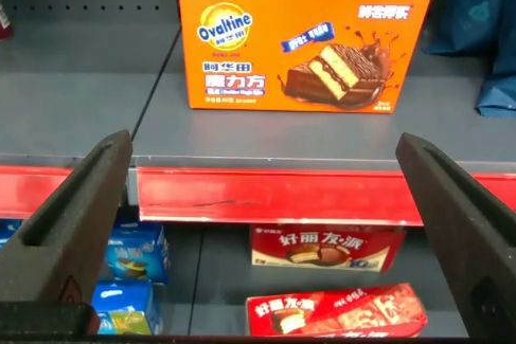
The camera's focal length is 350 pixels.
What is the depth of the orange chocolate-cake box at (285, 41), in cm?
27.3
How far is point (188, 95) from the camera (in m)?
0.33
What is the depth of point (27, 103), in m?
0.32
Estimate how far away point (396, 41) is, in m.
0.27
